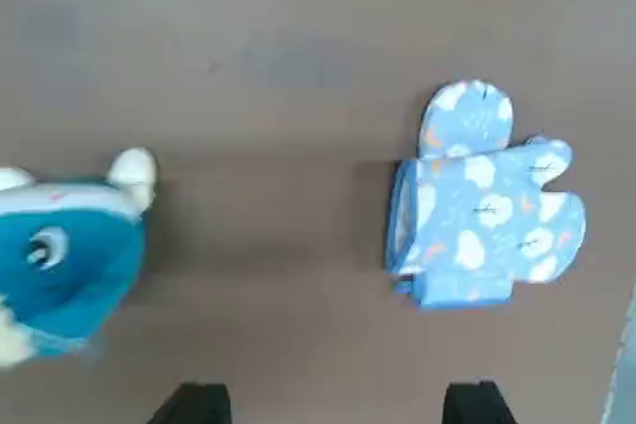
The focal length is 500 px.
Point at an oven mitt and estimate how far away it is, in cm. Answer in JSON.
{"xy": [477, 228], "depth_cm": 54.9}
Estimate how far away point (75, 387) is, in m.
0.513
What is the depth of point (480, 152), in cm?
55.1
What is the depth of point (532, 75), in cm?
56.1
